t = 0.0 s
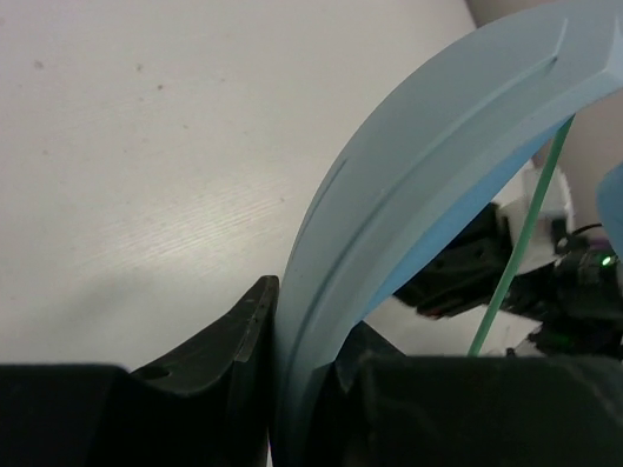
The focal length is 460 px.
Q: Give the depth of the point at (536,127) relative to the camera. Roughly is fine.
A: 7 cm
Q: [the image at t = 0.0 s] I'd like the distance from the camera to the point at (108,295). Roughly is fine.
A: 42 cm
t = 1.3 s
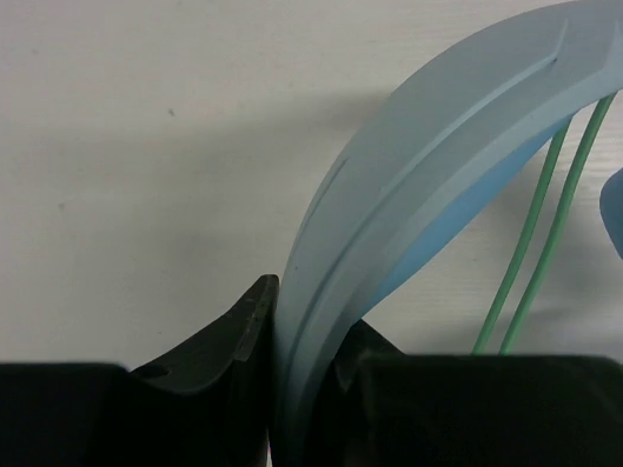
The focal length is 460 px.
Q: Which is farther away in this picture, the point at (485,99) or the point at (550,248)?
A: the point at (550,248)
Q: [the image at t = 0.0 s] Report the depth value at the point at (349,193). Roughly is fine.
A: 9 cm
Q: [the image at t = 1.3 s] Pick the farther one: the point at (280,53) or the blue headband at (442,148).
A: the point at (280,53)
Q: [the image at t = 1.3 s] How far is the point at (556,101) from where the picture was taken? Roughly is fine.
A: 7 cm
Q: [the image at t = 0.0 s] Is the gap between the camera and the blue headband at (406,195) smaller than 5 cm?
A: no
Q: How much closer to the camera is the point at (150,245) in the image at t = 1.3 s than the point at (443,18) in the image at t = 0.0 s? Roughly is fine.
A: 43 cm
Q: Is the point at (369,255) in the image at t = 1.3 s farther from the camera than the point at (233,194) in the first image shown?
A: no
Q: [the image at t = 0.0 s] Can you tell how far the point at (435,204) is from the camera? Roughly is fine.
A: 7 cm
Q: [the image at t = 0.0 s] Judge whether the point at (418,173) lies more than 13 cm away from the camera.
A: no
